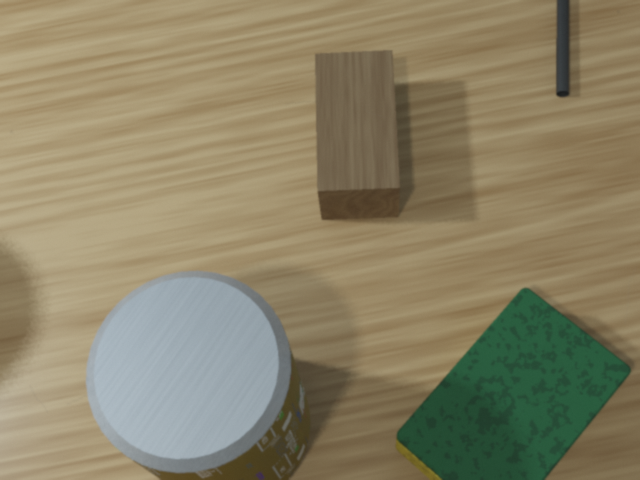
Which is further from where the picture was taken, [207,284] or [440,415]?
[440,415]

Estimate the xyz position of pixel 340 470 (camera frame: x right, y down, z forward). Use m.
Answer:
(0.009, 0.104, 0.431)

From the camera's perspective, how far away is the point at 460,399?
16.13 inches

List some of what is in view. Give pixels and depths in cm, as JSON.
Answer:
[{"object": "can", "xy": [199, 381], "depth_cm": 33.7}]

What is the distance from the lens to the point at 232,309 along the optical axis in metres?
0.35

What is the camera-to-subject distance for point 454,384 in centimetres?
41.2

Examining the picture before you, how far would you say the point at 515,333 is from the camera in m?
0.42

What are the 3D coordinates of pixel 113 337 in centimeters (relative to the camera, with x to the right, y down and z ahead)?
(-7.4, 3.5, 34.5)

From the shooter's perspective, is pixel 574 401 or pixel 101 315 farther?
pixel 101 315

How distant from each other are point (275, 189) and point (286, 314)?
0.219ft

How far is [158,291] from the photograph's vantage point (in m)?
0.35

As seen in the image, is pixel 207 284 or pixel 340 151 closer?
pixel 207 284

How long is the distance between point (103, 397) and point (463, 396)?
15.6cm

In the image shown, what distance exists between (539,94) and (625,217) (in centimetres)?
7.9

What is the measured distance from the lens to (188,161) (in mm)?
494

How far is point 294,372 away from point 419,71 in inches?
8.40

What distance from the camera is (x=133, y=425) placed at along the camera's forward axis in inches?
13.10

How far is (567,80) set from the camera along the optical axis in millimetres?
492
